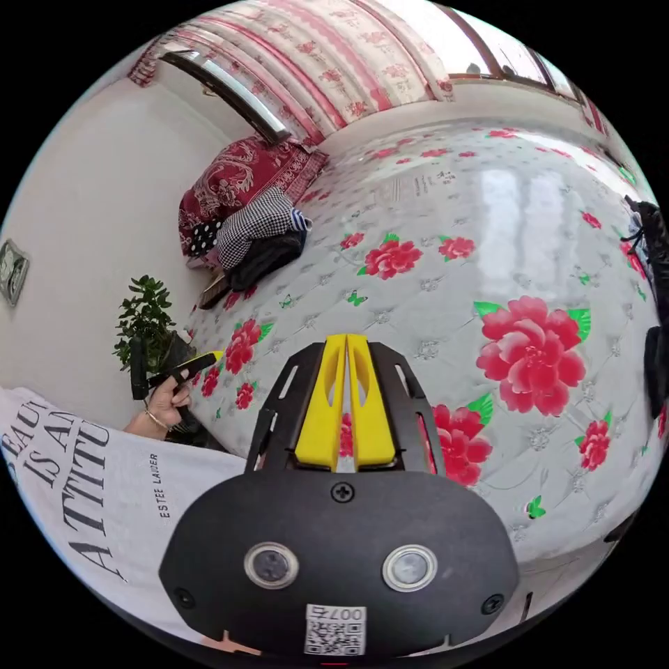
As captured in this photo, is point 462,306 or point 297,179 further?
point 297,179

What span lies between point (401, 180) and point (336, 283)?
2.300 ft

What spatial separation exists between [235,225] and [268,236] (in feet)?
0.622

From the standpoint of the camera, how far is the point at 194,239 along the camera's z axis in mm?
1142

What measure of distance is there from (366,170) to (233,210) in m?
0.938

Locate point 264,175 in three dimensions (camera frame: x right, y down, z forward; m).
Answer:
(-0.547, -1.263, 1.110)

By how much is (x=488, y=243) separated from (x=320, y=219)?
0.835 m

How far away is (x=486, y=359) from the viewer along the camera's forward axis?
309 millimetres

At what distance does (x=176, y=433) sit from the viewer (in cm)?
110.1

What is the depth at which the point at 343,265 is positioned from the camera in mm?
649

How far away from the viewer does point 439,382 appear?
343 millimetres

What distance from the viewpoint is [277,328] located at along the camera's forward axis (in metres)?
0.687

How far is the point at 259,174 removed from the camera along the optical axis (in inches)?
42.37

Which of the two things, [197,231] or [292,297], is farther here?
[197,231]

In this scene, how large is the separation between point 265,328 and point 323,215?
0.706 meters

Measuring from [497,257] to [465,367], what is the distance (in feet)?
1.023

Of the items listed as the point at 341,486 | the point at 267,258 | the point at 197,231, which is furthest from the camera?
the point at 197,231

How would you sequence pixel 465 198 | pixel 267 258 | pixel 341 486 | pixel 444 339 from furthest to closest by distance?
pixel 267 258, pixel 465 198, pixel 444 339, pixel 341 486

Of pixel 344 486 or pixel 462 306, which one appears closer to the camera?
pixel 344 486

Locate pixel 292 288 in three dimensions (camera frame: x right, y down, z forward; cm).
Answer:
(-17.6, -21.4, 75.0)

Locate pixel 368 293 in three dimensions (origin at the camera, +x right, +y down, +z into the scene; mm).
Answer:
(89, -140, 538)

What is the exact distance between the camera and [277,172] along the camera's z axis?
1194 millimetres

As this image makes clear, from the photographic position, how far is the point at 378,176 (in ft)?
2.888
